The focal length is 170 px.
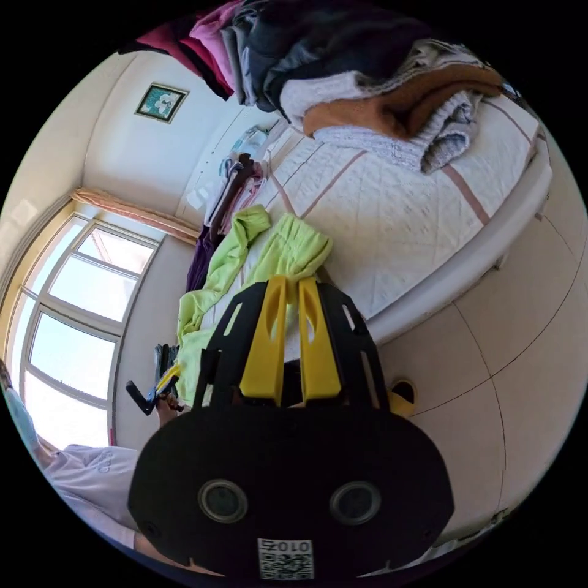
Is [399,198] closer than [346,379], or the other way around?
[346,379]

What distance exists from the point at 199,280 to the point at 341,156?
2.698 ft

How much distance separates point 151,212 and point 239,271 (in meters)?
2.481

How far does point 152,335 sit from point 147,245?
154.5 centimetres

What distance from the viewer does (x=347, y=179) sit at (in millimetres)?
196

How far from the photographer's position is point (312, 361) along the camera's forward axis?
70 millimetres

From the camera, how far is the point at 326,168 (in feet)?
0.810

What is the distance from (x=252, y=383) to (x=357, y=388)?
0.138 ft

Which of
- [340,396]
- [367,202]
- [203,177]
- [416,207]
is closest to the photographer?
[340,396]

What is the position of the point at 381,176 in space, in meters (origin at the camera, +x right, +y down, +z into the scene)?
(0.102, -0.143, 0.154)

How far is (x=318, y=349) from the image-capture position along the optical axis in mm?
75

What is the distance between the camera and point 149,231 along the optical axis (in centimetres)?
183.6

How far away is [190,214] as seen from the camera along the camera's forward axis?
6.777ft

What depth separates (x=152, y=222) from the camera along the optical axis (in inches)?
65.75

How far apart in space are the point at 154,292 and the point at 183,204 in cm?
136.4

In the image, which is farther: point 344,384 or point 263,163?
point 263,163

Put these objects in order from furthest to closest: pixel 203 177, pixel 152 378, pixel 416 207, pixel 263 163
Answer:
pixel 203 177, pixel 152 378, pixel 263 163, pixel 416 207

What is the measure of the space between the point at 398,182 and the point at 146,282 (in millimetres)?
2148

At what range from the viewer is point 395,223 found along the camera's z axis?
0.485ft

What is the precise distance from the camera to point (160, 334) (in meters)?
1.310

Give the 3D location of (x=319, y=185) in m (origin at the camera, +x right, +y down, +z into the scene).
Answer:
(0.042, -0.188, 0.246)

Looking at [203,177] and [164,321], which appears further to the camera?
[203,177]

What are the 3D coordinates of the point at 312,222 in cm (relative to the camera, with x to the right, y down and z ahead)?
(2.7, -11.4, 23.8)
